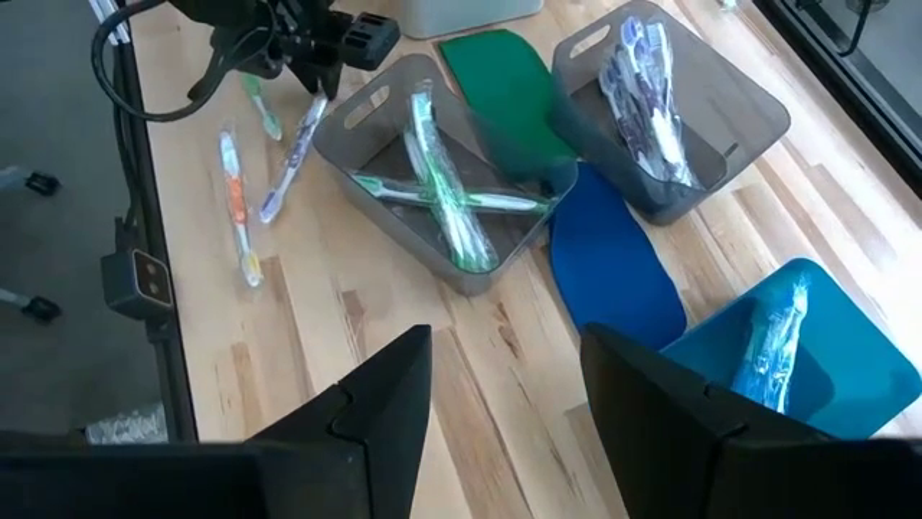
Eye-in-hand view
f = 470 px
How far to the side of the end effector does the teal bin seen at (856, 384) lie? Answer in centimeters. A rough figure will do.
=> 31cm to the right
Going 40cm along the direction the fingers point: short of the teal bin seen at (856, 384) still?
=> no
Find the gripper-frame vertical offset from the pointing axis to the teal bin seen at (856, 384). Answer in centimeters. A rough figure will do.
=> 18cm down
